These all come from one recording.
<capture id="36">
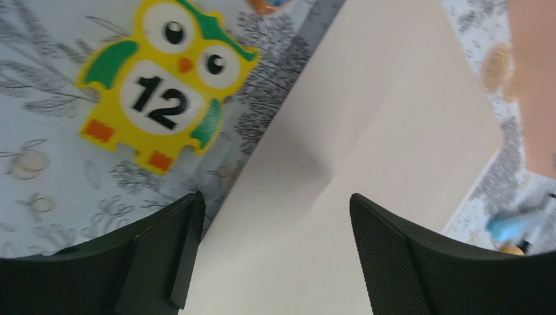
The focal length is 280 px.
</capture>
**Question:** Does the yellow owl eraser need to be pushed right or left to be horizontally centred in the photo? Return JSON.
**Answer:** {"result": "right"}

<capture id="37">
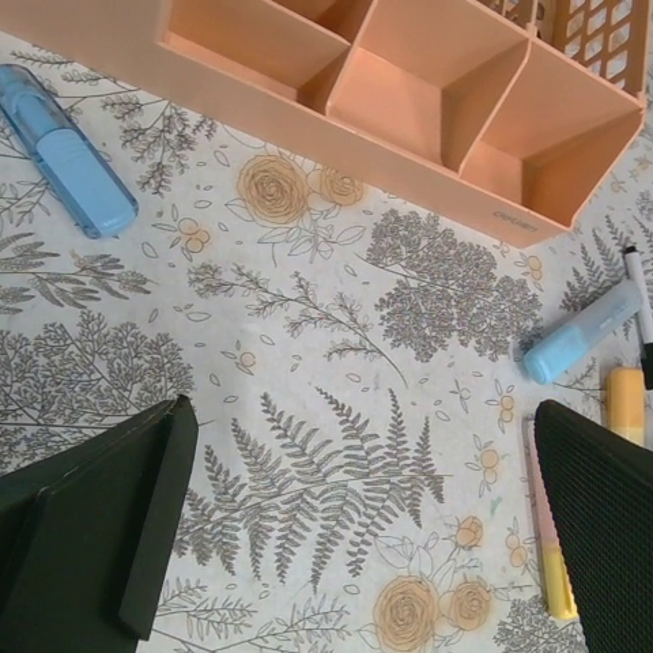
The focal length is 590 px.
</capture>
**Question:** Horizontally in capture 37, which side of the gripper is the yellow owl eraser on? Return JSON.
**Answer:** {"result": "right"}

